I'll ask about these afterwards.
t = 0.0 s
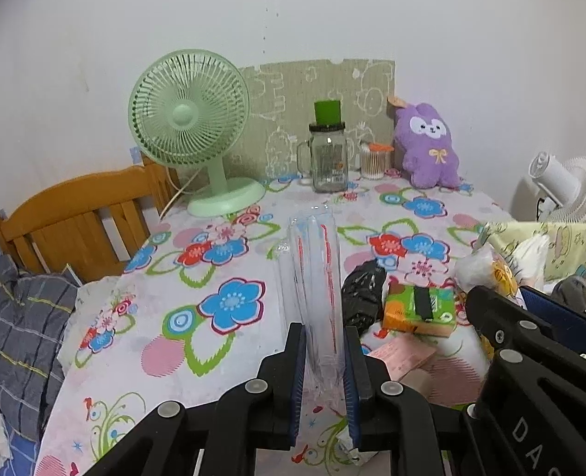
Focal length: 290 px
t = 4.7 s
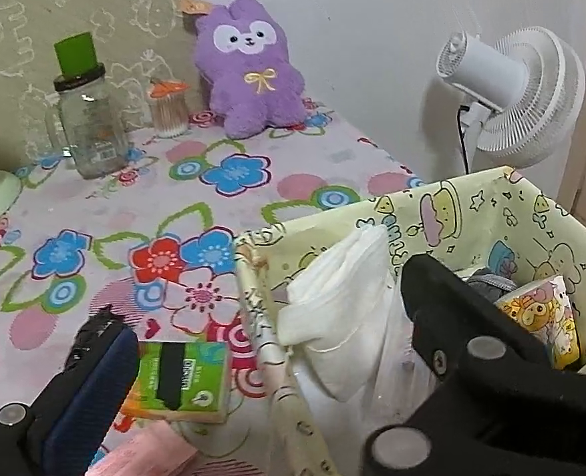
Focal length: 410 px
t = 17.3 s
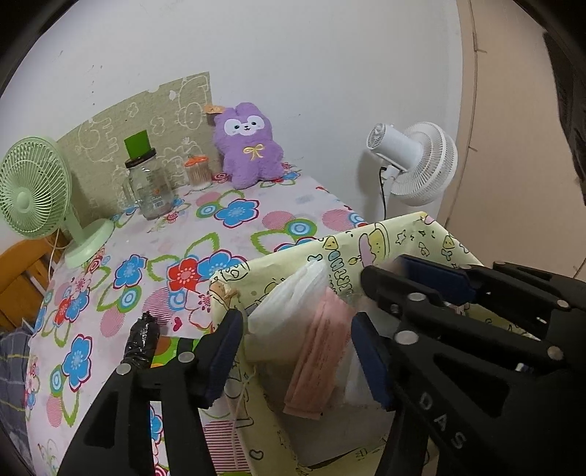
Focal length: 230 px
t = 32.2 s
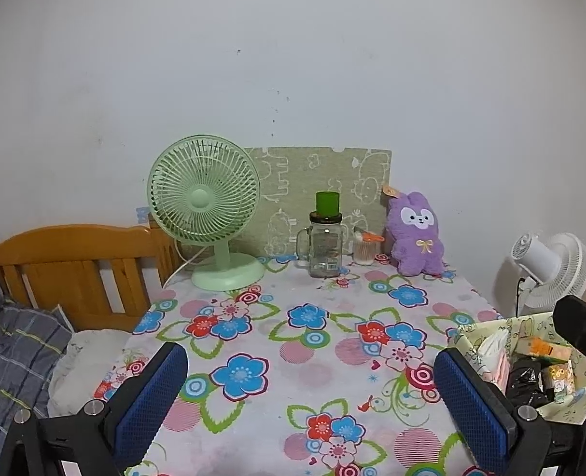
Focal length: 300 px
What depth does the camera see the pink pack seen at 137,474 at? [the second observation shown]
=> 19.9 cm.
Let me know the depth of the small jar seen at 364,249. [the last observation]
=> 71.3 cm.
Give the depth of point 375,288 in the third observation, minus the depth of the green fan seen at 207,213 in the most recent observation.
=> -40.6 cm.
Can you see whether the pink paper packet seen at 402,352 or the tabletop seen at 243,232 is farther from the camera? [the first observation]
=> The tabletop.
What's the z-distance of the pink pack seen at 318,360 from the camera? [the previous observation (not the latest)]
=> 13.7 cm.
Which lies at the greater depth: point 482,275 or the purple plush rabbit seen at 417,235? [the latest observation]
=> Point 482,275.
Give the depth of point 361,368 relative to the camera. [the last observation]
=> 38.6 cm.
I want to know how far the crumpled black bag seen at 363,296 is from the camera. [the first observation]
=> 25.6 cm.
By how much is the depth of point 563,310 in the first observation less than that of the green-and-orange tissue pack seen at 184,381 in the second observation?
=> 15.4 cm.
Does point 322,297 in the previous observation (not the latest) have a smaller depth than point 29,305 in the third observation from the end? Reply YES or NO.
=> YES.
